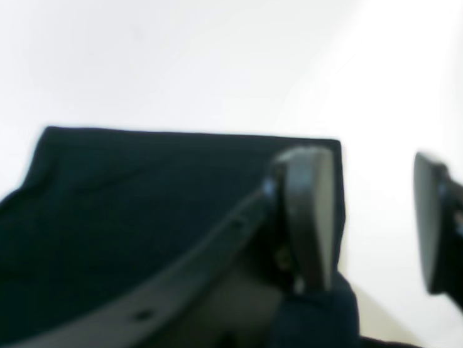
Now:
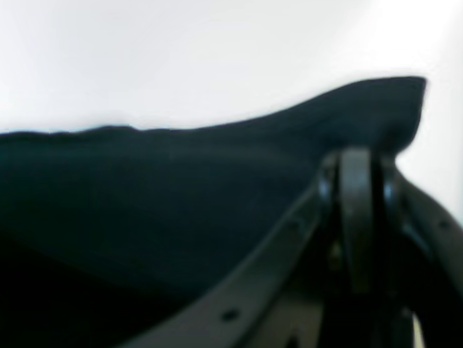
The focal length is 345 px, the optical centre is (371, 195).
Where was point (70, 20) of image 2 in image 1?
[81, 90]
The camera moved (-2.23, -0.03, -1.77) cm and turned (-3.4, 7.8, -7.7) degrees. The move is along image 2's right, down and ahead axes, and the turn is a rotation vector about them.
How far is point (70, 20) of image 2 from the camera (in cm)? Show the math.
In image 1: (81, 90)
Lens distortion: too large to triangulate
Estimated depth ≈ 21.5 cm
